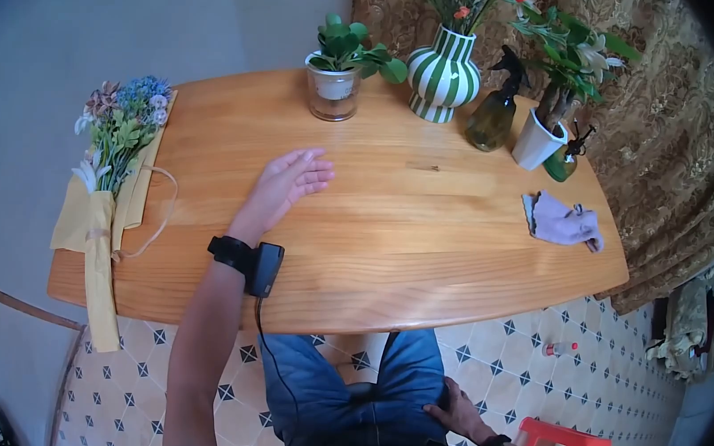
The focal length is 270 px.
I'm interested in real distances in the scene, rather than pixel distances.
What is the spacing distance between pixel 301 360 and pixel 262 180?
16.39 inches

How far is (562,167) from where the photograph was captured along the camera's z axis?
487mm

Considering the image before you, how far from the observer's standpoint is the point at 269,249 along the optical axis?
330 millimetres

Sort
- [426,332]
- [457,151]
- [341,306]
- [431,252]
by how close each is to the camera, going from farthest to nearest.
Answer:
[426,332] > [457,151] > [431,252] > [341,306]

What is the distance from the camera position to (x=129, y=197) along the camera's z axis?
14.47 inches

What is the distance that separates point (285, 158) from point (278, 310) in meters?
0.211

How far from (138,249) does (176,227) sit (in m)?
0.080

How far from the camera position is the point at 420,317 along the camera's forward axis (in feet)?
1.159

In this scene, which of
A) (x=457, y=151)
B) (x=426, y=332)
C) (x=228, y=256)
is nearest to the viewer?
(x=228, y=256)

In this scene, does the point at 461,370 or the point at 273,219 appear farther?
the point at 461,370

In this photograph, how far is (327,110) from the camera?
493 mm

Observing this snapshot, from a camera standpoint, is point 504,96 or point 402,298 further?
point 504,96

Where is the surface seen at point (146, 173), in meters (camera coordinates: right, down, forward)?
(-0.397, -0.099, 0.396)

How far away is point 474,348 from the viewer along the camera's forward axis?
101.4 cm

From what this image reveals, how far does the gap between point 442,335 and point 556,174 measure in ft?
2.633

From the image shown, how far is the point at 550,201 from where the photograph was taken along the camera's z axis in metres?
0.439

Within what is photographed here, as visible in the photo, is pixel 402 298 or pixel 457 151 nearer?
pixel 402 298

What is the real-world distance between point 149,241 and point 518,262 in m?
0.616

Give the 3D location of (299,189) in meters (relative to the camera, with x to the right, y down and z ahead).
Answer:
(-0.087, -0.050, 0.404)

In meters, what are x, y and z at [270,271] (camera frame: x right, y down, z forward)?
(-0.108, 0.060, 0.326)

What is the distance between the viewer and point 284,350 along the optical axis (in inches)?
21.69

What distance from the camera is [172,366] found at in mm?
226

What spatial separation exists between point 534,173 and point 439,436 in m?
0.570
